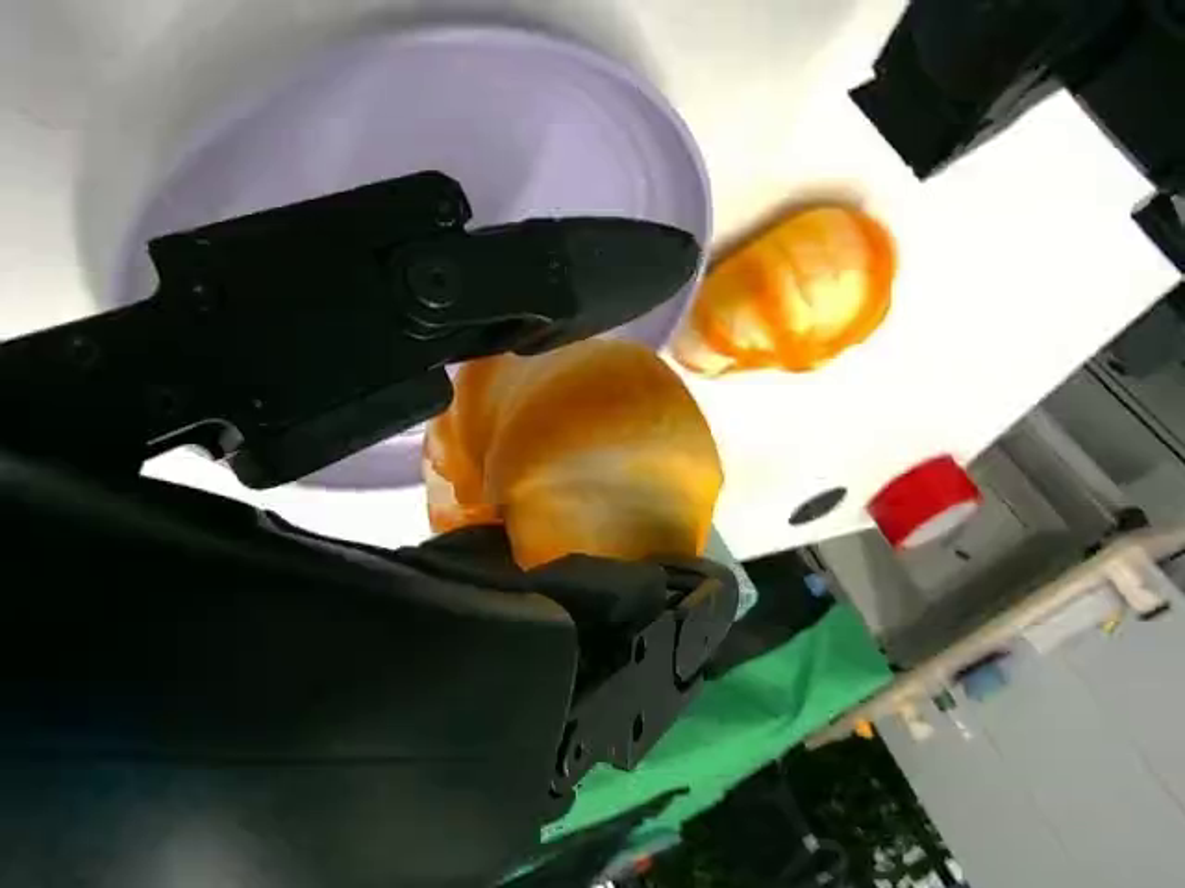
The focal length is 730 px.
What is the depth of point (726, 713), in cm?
95.5
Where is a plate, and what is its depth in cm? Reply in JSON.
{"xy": [545, 128], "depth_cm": 22.4}
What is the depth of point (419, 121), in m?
0.205
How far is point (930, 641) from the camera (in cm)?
205.6
